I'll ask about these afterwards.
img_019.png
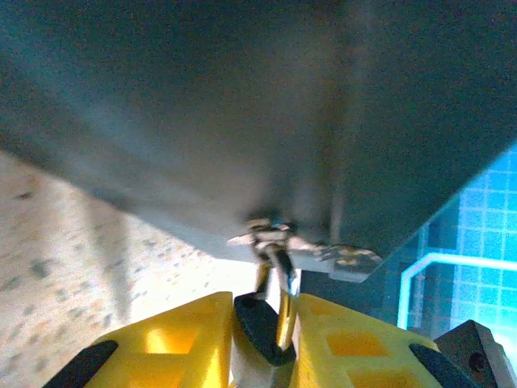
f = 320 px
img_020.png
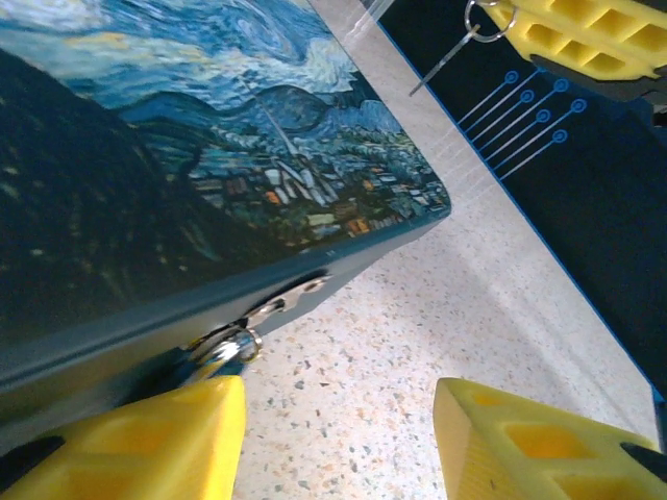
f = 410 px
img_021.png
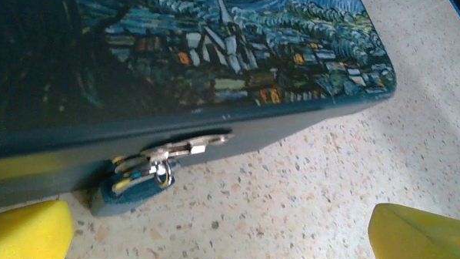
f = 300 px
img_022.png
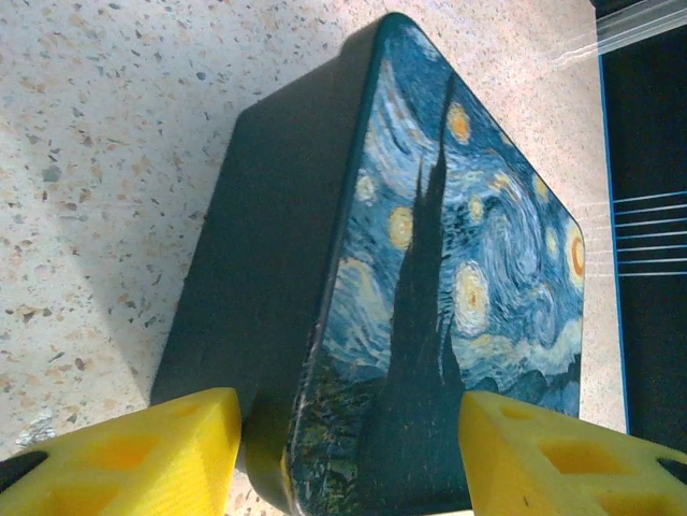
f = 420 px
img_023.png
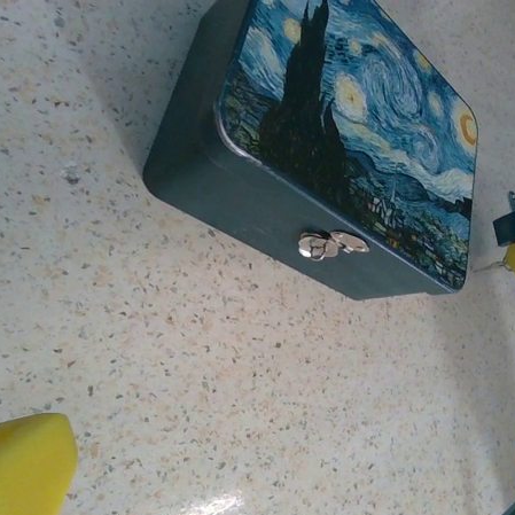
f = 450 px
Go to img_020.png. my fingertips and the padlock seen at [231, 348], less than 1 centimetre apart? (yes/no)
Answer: no
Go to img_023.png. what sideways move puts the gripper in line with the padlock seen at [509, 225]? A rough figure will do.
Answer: About 19 centimetres to the right.
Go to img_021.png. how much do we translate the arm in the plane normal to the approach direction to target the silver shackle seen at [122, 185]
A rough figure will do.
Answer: Roughly 3 centimetres to the left and 1 centimetre up.
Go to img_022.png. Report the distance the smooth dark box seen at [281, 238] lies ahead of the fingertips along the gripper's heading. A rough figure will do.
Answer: About 3 centimetres.
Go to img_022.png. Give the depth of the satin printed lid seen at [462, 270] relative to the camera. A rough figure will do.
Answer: Estimated at 13 centimetres.
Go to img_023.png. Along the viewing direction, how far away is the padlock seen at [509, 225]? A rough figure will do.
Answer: I'd estimate 39 centimetres.
